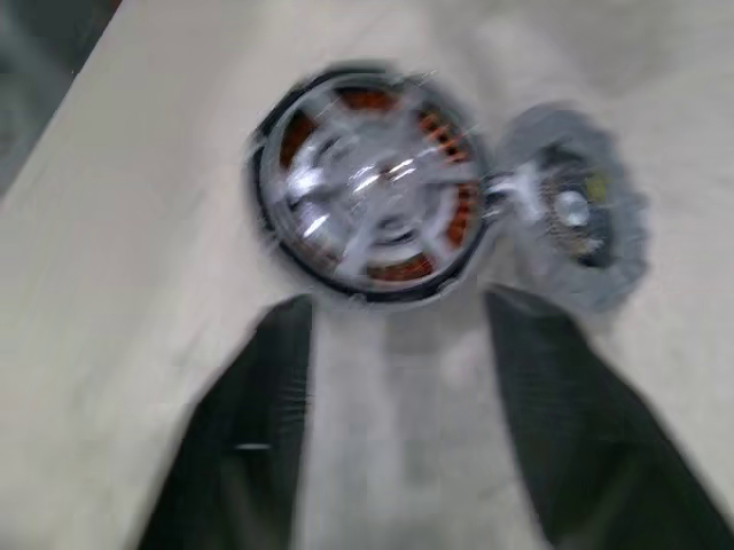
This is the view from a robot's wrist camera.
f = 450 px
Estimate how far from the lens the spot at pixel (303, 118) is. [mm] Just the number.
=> 158
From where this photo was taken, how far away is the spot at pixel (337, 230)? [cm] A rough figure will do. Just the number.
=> 15
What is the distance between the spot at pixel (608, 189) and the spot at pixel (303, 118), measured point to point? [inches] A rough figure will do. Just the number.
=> 5
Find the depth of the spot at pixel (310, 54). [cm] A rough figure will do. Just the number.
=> 18
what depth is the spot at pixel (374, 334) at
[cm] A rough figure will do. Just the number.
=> 16
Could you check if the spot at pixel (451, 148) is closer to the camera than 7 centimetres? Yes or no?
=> No.
